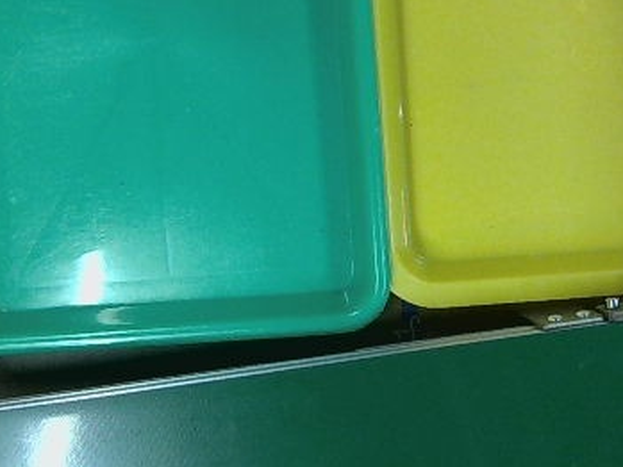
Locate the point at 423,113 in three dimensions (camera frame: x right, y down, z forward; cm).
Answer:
(6.5, -7.0, 47.5)

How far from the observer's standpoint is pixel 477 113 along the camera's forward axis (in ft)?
1.555

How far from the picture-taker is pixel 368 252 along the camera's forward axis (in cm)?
45.8

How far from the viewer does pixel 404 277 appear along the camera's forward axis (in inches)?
17.90

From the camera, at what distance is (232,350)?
484 millimetres

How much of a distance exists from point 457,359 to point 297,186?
13.8 centimetres

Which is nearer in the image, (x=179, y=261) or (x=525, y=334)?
(x=525, y=334)

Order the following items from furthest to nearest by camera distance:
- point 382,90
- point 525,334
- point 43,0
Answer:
point 43,0, point 382,90, point 525,334

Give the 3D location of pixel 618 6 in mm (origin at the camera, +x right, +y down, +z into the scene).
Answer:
(179, -133, 467)

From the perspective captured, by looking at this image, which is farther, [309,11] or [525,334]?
[309,11]

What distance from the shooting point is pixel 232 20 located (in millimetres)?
478

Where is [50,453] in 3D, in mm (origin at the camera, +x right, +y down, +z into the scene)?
(-132, 112, 434)

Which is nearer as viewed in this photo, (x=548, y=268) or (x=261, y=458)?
(x=261, y=458)

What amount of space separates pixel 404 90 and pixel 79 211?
0.652ft

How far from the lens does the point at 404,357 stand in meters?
0.420

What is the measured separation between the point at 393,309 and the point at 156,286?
0.138 meters

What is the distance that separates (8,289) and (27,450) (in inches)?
3.97

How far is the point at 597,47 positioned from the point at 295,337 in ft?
0.800

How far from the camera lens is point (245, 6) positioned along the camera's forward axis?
477 millimetres

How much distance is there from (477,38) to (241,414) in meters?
0.248

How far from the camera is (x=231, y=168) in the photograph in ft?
1.579

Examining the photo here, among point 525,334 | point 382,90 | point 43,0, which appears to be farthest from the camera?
point 43,0

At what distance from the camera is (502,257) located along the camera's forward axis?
47.6cm
